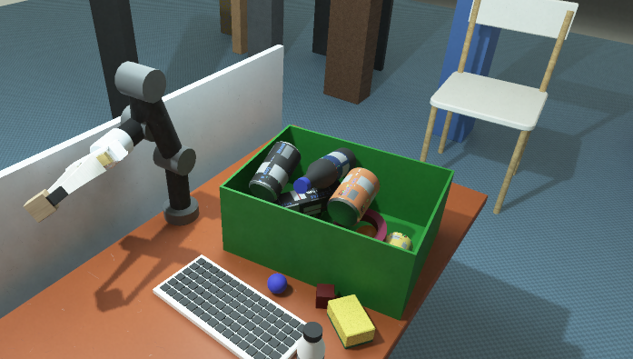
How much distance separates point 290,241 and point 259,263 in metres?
0.12

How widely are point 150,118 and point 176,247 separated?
293mm

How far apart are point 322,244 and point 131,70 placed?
18.64 inches

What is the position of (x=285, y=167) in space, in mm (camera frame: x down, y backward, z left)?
(-24, -1029, 65)

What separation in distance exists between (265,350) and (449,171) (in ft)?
1.76

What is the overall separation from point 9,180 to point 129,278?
0.949ft

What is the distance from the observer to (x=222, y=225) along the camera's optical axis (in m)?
1.03

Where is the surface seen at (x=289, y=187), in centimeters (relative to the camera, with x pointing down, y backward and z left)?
(2.1, -127.6, 7.1)

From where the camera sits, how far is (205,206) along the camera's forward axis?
1193 mm

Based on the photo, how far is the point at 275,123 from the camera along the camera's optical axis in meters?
1.57

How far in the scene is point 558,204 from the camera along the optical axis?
241.7cm

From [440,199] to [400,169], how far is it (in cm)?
16.2

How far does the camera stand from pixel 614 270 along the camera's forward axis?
2.06 meters

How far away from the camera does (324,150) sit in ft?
3.91

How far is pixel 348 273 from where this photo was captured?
3.090 feet

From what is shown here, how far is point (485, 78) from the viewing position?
2.44 m

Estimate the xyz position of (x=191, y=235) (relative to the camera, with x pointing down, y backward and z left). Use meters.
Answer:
(0.127, -1.103, 0.283)

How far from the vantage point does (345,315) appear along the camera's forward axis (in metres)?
0.90
